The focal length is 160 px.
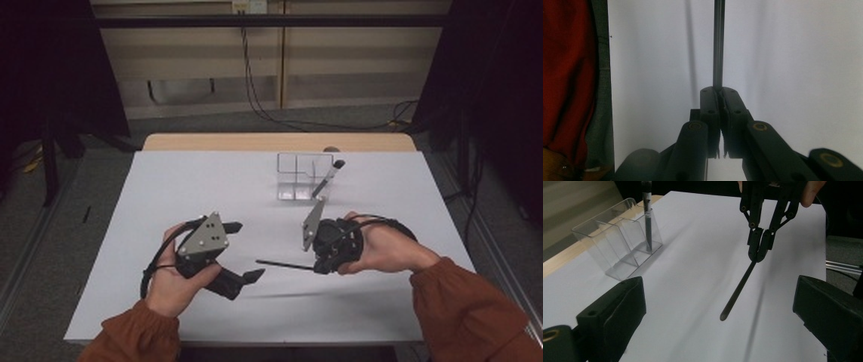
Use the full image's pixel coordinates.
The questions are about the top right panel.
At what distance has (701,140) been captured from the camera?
0.060 m

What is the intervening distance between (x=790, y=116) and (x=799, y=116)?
1.1cm

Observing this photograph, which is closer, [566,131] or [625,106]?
[625,106]

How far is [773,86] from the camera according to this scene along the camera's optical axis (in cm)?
17.3

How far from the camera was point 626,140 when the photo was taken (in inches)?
6.98

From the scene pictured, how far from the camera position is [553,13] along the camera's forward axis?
0.690ft

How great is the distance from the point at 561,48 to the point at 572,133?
118 mm

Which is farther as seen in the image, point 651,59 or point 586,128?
point 586,128

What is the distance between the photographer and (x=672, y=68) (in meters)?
0.173

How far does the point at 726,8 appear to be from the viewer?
0.168m

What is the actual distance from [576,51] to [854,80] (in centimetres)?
32.3

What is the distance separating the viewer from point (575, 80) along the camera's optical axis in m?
0.210

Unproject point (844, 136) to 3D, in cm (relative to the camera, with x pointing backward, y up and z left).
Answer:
(-17.5, -5.0, -15.2)

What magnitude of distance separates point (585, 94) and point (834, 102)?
1.000ft

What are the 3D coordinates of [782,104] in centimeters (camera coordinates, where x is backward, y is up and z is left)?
(-17.4, -1.6, -8.5)

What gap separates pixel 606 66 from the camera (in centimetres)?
22.1

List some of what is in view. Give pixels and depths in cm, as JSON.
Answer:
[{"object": "pen", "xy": [718, 45], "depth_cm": 8.3}]
